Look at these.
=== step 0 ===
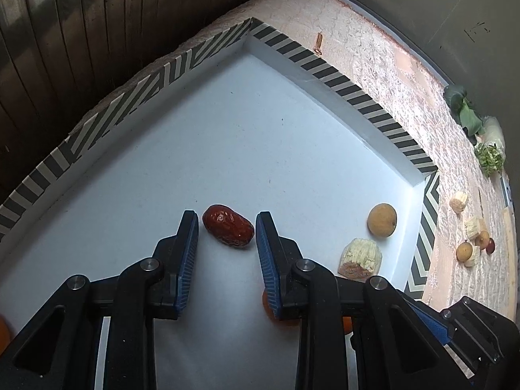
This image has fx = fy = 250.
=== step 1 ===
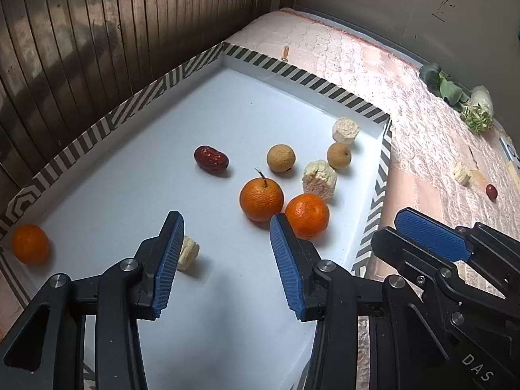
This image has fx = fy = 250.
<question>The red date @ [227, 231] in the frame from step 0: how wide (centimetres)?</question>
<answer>1.7</answer>
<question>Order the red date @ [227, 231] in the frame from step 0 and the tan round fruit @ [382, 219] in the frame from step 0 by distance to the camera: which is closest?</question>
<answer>red date</answer>
